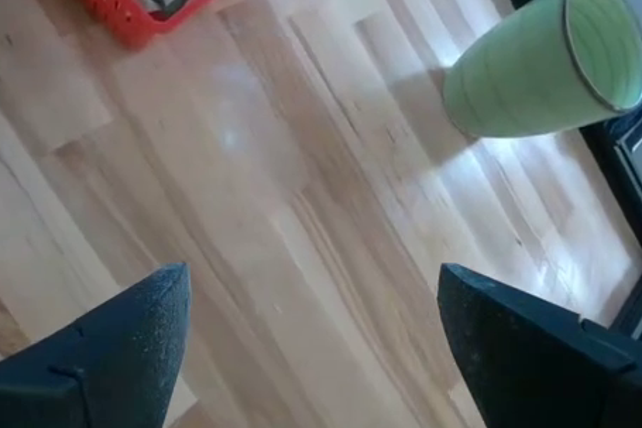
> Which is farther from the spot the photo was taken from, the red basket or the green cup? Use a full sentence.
Measured from the camera, the farther of the red basket and the green cup is the green cup.
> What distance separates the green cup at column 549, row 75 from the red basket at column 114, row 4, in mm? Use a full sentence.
The green cup at column 549, row 75 and the red basket at column 114, row 4 are 239 mm apart.
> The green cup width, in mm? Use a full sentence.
The real-world width of the green cup is close to 79 mm.
